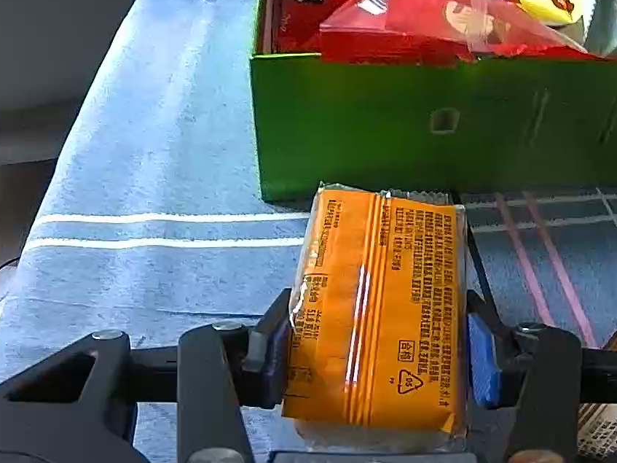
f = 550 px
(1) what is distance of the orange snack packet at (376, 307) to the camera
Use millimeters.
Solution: It's about 123 mm away.
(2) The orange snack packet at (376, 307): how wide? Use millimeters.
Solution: I'd say 40 mm.
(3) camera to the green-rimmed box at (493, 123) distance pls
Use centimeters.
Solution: 20.6 cm from the camera.
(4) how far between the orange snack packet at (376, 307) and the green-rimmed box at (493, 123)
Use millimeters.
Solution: approx 107 mm
